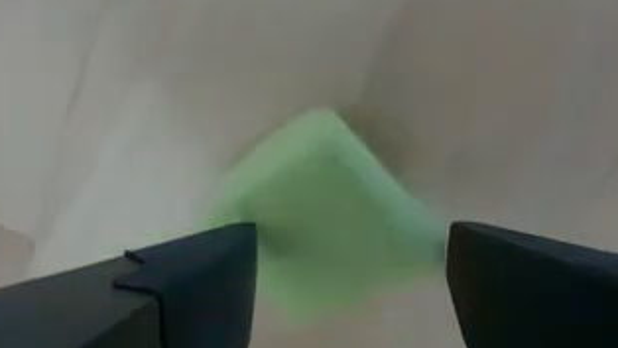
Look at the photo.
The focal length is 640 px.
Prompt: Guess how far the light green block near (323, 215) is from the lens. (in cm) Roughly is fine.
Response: 11 cm

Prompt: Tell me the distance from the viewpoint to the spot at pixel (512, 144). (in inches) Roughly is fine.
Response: 5 in

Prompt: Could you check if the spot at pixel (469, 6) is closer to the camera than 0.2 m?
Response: yes

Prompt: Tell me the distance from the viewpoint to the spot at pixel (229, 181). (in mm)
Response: 122 mm

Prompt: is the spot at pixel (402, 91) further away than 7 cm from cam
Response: yes

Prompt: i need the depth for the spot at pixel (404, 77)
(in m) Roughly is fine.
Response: 0.11 m

